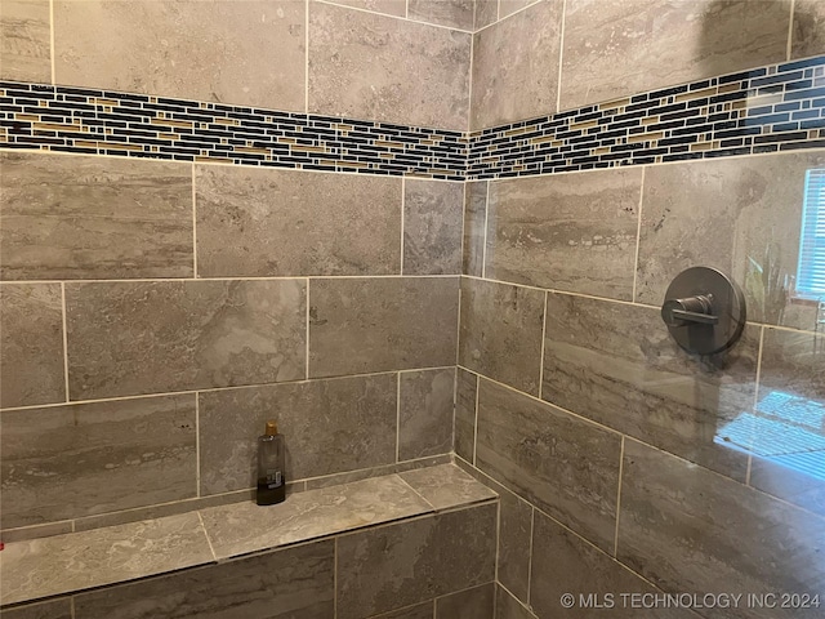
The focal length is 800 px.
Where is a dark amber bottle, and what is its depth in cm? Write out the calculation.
Location: (271, 467)
Edges: (271, 422), (271, 504)
Size in the image = 504 - 422 = 82 px
Actual size ≈ 22.1 cm
Depth = focal length * actual size / size in the image = 800 * 22.1 / 82 = 215.6 cm
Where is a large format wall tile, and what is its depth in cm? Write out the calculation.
Location: (182, 334)
Edges: (68, 342), (303, 329)
Size in the image = sqrt((303 - 68)^2 + (342 - 329)^2) = 235 px
Actual size ≈ 59.6 cm
Depth = focal length * actual size / size in the image = 800 * 59.6 / 235 = 202.9 cm
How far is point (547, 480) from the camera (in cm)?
206.7
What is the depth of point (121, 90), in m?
1.92
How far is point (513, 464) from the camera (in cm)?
219.0
